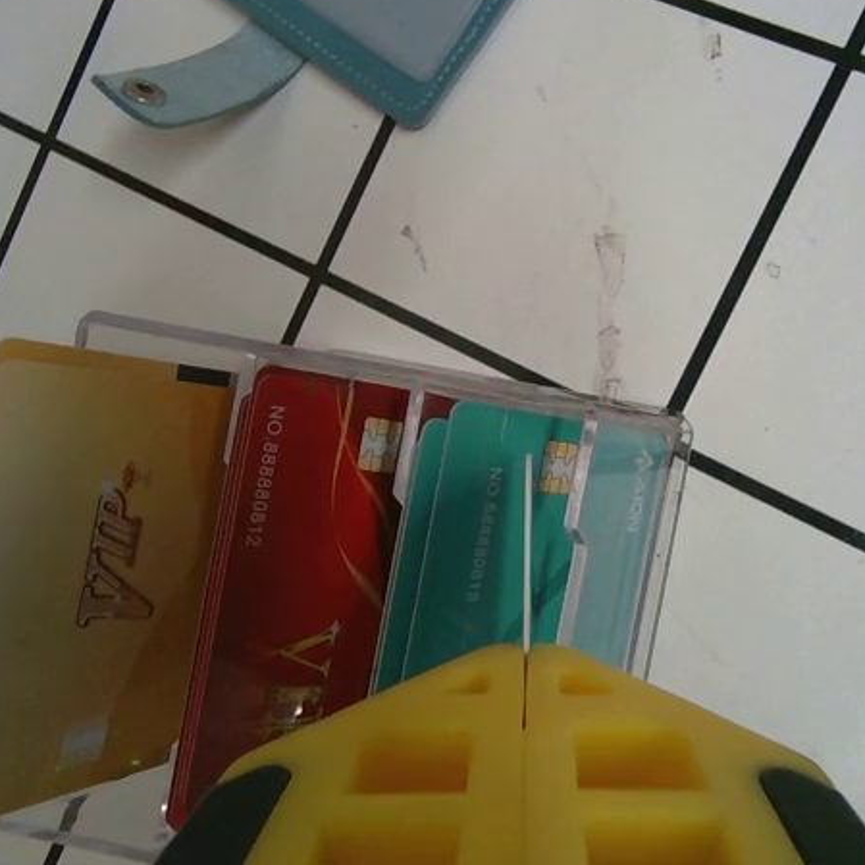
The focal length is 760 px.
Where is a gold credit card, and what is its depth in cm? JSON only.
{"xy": [76, 586], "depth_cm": 14.6}
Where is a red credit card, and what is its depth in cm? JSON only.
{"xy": [311, 509], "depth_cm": 14.8}
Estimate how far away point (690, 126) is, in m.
0.183
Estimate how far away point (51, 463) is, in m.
0.139
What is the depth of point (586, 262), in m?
0.188
